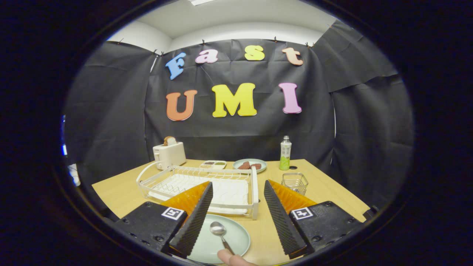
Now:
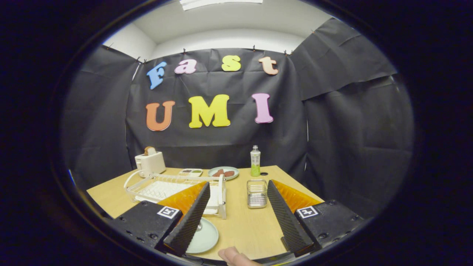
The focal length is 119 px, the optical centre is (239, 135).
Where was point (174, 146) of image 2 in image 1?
[196, 136]
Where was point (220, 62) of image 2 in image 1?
[242, 52]
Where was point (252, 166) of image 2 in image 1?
[282, 159]
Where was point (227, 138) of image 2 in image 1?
[253, 128]
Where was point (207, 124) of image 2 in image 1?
[232, 113]
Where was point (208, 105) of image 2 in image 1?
[233, 93]
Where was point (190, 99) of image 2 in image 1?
[213, 88]
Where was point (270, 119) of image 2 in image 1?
[299, 109]
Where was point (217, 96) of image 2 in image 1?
[243, 85]
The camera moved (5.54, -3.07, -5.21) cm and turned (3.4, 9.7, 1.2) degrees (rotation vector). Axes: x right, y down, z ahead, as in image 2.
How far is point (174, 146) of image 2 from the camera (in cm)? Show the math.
Match in image 1: (196, 136)
Lens distortion: too large to triangulate
Estimated depth ≈ 90.1 cm
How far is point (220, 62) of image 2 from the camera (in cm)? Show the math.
Match in image 1: (242, 52)
Lens distortion: too large to triangulate
Estimated depth ≈ 93.2 cm
